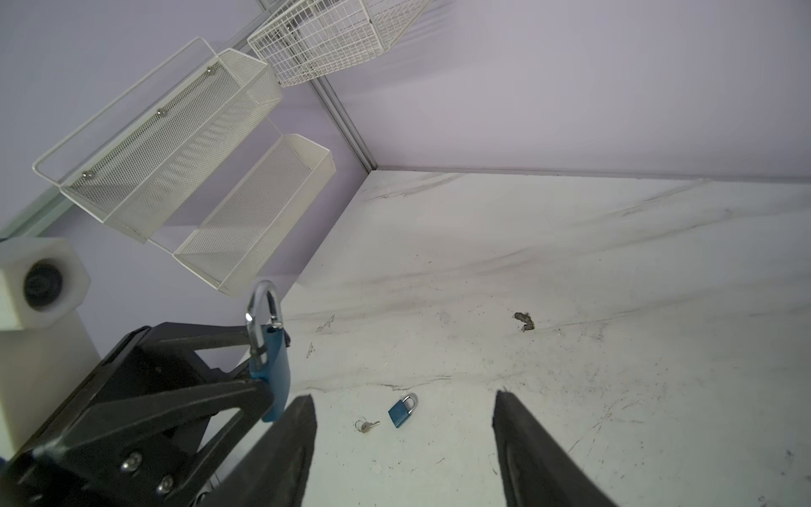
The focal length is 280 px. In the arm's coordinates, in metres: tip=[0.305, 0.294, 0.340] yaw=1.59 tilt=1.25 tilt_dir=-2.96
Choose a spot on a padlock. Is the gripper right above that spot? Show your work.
Padlock: pixel (398, 412)
Where the gripper would land: (531, 488)
Offset right in the image ≈ -0.154 m
Offset up in the image ≈ 0.086 m
Image right, in the arm's axes = (cos(yaw), sin(yaw)) = (cos(1.59), sin(1.59)) = (-0.019, 1.000)
Image up, in the arm's axes = (-sin(yaw), cos(yaw)) = (-1.000, -0.019)
Move = offset right · image right + offset up · image up = -0.154 · (-0.019, 1.000) + 0.086 · (-1.000, -0.019) = (-0.083, -0.156) m
Target = tip + move = (0.305, 0.294) + (-0.083, -0.156) = (0.222, 0.138) m
Distance to move = √((-0.083)² + (-0.156)²) = 0.177 m
Lined up (within 0.02 m)? 0.177 ≥ 0.02, so no
